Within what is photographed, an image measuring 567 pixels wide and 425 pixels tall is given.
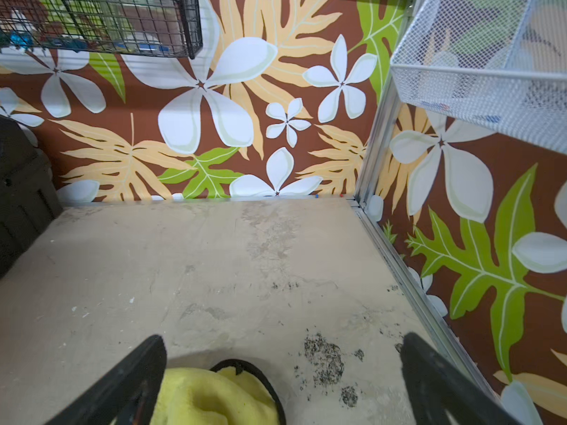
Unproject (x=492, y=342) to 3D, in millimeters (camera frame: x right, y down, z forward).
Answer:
(285, 166, 330)

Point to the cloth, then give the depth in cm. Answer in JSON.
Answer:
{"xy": [207, 397], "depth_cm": 21.5}

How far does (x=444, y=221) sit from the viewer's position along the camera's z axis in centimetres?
40.0

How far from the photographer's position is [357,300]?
14.63 inches

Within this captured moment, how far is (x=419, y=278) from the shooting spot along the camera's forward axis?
1.535 ft

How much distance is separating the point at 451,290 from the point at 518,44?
0.321 m

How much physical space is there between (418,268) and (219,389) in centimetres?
41.0

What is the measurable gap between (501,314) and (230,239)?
41.5 cm

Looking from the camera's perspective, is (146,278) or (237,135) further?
(237,135)

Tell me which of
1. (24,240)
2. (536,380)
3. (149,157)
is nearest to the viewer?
(536,380)

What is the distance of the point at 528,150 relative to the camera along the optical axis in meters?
0.274

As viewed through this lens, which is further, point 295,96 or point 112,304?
point 295,96

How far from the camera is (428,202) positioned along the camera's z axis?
43.7cm

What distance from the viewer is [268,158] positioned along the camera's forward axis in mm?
552

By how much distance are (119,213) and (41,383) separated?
0.291m

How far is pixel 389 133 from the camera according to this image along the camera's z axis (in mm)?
531

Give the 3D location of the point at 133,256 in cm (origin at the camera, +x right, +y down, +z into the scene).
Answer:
(-25.5, 7.0, 40.1)

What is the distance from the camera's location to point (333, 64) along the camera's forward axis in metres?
0.464
